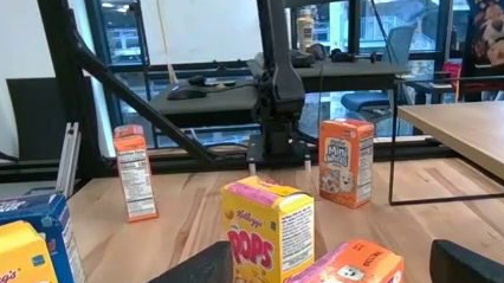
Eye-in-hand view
Operator: How wide is the orange cereal box at column 130, row 143 from the gripper's point of view (centimeters)? Round it.
Robot: 4 cm
Operator: What's the real length of the orange cereal box at column 130, row 143, longest dimension (centimeters)? Round it.
Robot: 13 cm
Operator: Depth to the orange cereal box at column 130, row 143, please. Answer in centimeters. Round it.
Robot: 51 cm
